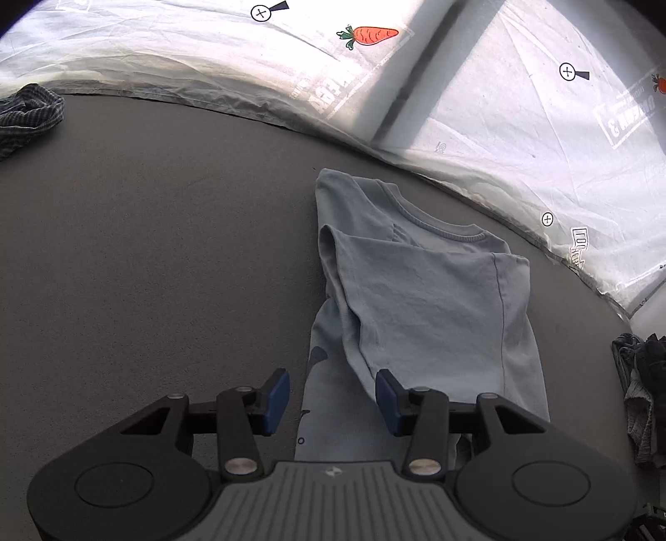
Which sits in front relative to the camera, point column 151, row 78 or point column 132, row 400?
Point column 132, row 400
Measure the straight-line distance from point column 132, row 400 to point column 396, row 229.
0.271 m
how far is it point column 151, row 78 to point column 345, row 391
0.503 m
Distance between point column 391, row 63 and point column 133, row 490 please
0.445 m
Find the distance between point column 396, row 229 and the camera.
0.300 m
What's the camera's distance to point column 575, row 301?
0.469 m
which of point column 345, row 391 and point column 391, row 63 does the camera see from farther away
Point column 391, row 63
